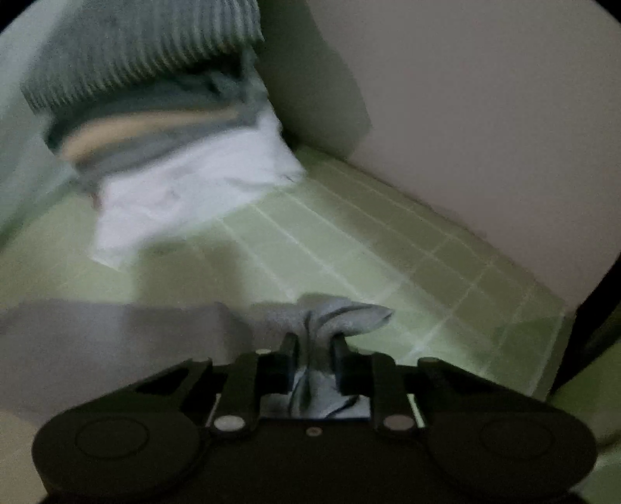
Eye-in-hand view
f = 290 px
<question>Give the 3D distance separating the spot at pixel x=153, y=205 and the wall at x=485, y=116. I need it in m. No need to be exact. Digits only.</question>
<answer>0.31</answer>
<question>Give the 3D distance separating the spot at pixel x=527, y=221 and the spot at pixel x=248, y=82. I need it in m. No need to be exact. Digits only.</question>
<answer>0.30</answer>
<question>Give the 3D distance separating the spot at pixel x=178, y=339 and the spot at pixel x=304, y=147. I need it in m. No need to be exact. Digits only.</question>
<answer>0.33</answer>
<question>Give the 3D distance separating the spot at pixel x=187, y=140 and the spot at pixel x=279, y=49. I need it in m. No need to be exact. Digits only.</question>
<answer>0.20</answer>
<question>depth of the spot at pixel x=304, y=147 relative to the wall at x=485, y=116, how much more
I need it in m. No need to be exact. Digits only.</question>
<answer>0.23</answer>
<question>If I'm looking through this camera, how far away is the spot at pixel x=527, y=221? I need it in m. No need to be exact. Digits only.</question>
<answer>0.20</answer>
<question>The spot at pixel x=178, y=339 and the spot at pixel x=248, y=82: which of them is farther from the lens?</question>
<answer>spot at pixel x=248, y=82</answer>
